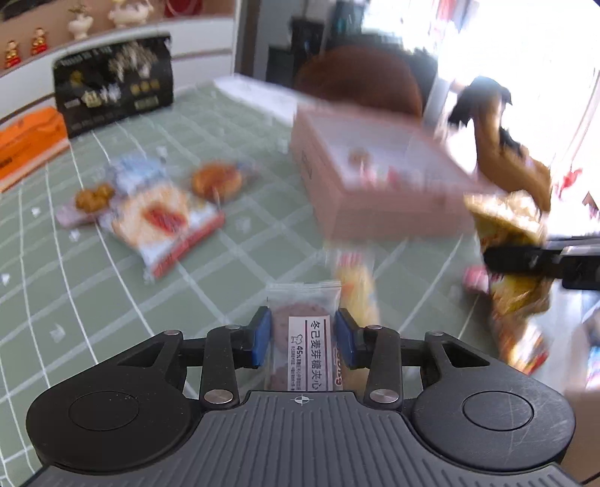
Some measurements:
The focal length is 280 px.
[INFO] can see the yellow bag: YES.
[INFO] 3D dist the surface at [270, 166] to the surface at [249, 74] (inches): 125.9
